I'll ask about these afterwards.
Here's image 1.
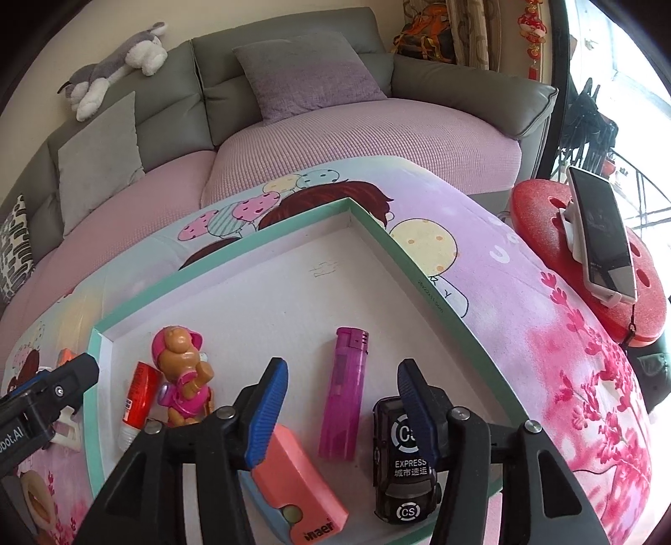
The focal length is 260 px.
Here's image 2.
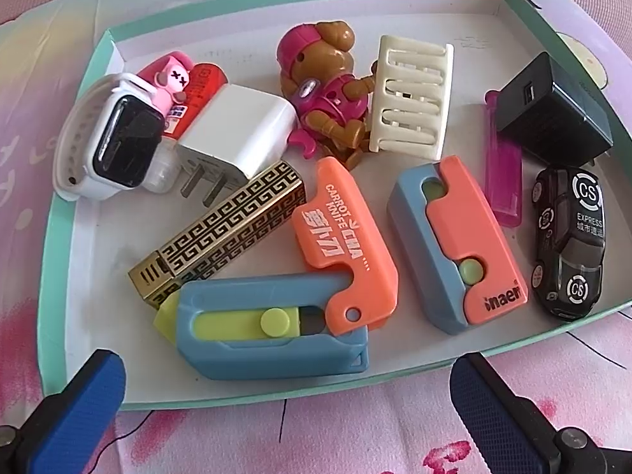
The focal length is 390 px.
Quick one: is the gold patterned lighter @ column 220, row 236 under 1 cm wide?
nope
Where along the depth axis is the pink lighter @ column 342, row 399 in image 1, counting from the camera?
14 cm
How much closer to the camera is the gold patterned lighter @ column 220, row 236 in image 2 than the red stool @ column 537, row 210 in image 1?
9 cm
